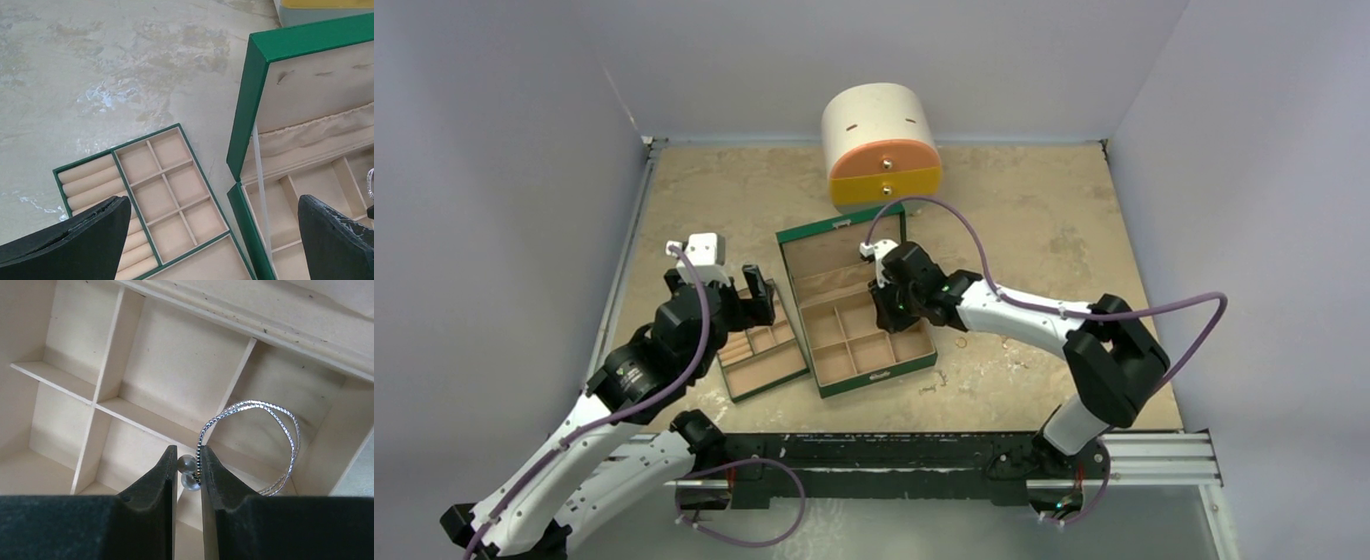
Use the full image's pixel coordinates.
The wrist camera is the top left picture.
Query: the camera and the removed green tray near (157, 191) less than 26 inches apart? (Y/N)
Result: Y
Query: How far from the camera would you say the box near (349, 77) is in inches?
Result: Around 10.6 inches.
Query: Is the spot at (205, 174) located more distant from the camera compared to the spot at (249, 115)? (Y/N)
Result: Y
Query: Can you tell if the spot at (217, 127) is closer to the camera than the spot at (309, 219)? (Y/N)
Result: N
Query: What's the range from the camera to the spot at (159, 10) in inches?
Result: 19.0 inches or so.
